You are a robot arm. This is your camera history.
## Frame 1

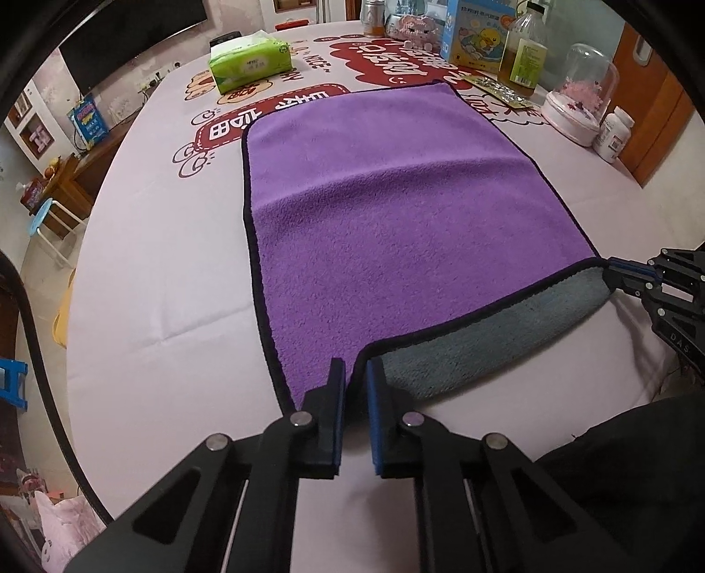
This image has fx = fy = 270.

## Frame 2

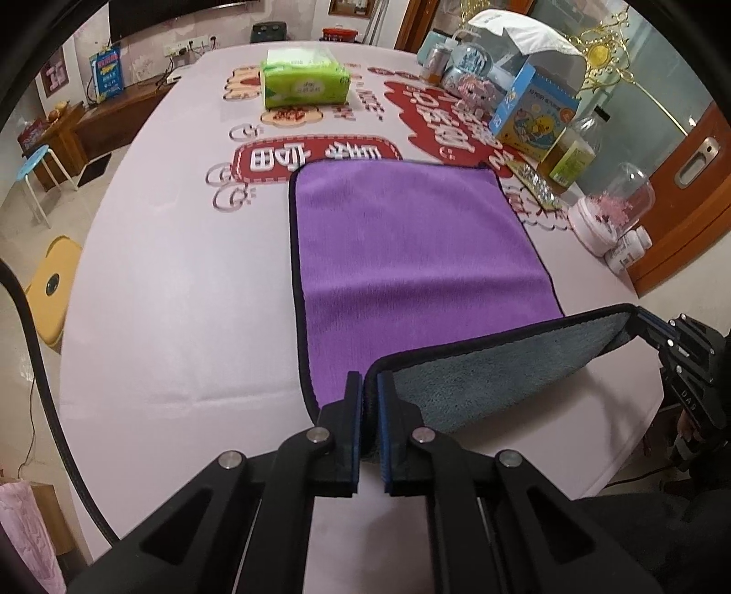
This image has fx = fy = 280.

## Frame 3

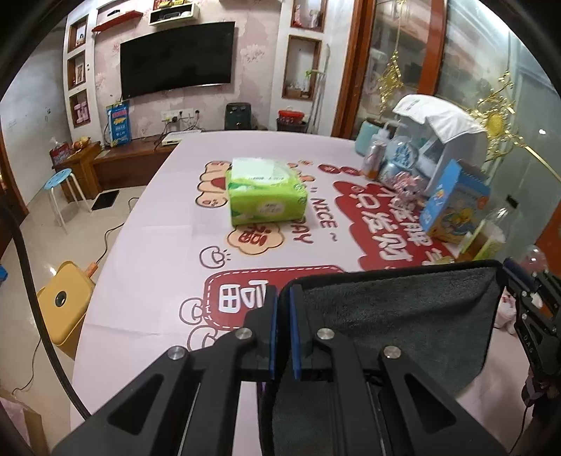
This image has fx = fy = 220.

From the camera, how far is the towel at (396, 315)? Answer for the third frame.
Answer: 17.2 centimeters
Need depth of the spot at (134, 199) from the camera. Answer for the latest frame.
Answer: 158.3 centimeters
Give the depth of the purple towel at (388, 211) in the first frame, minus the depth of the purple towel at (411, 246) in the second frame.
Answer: -6.8 centimeters
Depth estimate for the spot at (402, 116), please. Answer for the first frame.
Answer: 24.7 centimeters
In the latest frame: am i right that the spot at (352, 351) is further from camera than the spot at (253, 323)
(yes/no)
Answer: no
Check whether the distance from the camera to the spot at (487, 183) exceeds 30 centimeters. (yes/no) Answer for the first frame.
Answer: no
